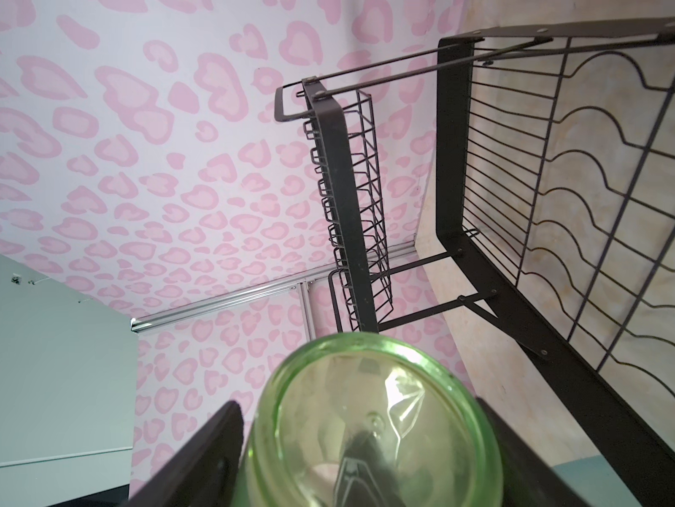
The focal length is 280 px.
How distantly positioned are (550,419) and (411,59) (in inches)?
22.64

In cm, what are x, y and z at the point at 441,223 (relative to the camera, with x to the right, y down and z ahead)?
(18.9, -5.0, 50.4)

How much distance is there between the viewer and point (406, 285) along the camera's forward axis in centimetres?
92.7

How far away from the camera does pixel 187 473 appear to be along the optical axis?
6.7 cm

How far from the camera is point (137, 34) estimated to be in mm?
379

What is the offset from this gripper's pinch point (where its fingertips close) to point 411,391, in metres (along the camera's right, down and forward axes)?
(0.017, -0.014, -0.013)

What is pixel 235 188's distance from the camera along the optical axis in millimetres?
616

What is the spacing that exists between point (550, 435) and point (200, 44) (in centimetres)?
74.7

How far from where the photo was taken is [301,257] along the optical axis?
0.890 meters

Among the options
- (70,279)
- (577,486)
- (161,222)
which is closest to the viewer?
(577,486)

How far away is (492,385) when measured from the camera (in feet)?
1.919

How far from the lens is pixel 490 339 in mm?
548

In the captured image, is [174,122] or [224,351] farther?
[224,351]

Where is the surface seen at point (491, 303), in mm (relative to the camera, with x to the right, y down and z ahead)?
(211, 64, 378)

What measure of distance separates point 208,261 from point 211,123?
1.350ft

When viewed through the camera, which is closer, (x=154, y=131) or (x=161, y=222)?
(x=154, y=131)

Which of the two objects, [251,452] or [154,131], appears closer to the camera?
[251,452]

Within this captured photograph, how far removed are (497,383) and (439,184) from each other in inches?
15.86

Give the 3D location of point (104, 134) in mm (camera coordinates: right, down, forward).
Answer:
(-375, -179, 475)

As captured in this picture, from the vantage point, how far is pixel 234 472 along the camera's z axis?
0.089m

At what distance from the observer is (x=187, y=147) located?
52.2cm

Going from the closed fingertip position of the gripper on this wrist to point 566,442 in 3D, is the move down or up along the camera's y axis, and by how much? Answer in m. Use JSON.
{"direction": "down", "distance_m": 0.205}

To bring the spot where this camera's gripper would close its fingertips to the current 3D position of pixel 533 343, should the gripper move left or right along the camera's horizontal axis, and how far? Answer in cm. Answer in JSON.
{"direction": "right", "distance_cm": 22.5}

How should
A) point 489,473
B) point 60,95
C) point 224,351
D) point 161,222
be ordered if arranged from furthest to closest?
point 224,351 > point 161,222 > point 60,95 > point 489,473

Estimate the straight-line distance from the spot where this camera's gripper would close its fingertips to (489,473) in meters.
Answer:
0.043

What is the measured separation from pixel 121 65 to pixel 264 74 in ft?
0.622

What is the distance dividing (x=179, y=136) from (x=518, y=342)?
23.30 inches
